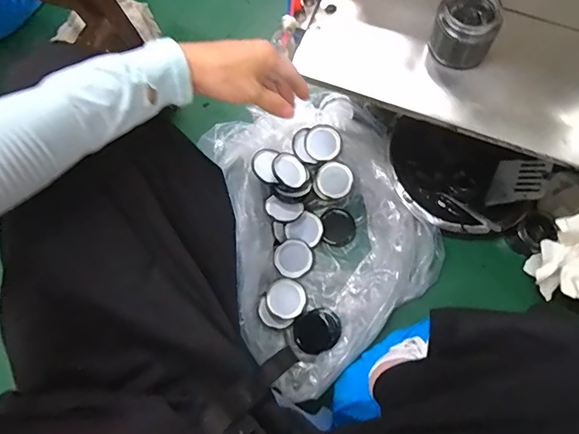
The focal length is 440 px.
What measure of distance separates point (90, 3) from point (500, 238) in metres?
0.714

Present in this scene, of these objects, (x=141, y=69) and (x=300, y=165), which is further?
(x=300, y=165)

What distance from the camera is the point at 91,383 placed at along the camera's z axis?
0.410 meters

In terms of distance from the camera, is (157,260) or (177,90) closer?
(177,90)

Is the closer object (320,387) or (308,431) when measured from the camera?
(308,431)

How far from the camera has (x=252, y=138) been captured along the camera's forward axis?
2.431ft

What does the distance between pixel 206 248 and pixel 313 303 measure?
0.942 feet

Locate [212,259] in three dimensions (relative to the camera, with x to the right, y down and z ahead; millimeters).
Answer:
(-83, 46, 508)

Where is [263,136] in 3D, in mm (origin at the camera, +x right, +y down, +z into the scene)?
(-42, -137, 747)

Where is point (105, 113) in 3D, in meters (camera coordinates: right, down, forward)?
(-0.136, -0.079, 0.342)

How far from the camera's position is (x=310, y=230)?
2.463ft

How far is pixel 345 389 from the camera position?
658 millimetres

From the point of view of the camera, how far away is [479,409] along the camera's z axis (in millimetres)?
375

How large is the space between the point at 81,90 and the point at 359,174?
19.94 inches

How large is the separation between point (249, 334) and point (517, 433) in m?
0.429

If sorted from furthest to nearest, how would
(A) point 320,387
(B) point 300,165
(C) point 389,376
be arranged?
(B) point 300,165
(A) point 320,387
(C) point 389,376

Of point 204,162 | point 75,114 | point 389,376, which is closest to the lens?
point 75,114

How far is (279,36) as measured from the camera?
48.6 centimetres

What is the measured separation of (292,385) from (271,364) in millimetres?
215

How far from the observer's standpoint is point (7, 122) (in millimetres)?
313

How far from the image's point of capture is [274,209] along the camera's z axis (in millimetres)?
750

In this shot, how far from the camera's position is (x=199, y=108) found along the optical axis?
851 millimetres

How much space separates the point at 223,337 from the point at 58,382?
13.8cm
